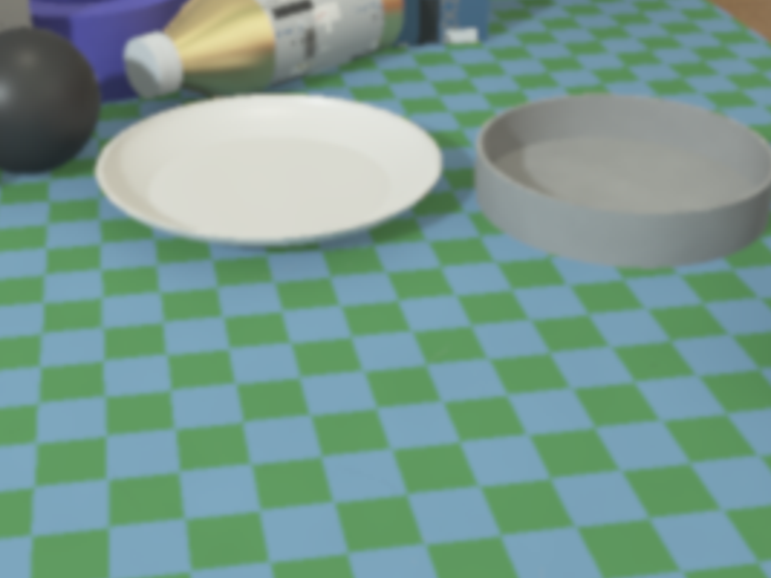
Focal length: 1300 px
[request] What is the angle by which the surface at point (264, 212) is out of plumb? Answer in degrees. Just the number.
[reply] 90
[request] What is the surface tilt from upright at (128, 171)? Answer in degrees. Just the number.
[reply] 61
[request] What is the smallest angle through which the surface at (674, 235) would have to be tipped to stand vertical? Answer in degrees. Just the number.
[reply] 1
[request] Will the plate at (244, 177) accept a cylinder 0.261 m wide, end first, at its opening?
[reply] Nope
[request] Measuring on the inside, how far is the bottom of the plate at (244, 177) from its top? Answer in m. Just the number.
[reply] 0.013
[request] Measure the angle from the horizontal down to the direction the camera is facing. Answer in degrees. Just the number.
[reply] 30
